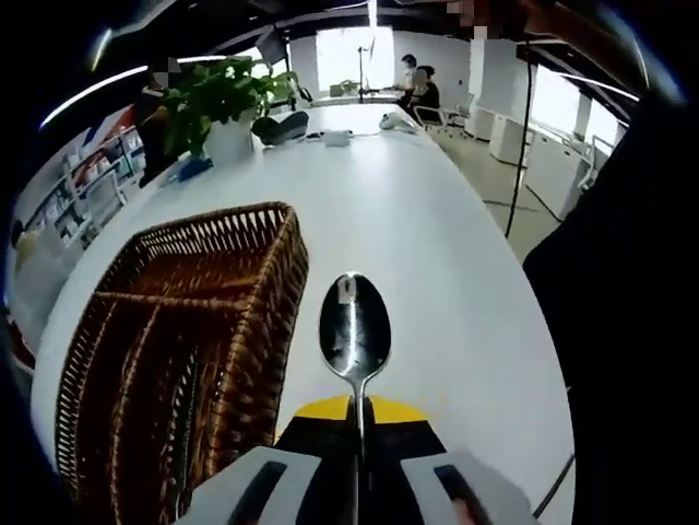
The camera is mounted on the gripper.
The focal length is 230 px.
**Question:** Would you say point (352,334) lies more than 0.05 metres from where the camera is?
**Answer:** yes

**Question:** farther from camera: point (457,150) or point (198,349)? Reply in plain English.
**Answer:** My answer is point (457,150).

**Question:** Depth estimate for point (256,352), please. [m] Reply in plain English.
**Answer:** That's 0.101 metres.

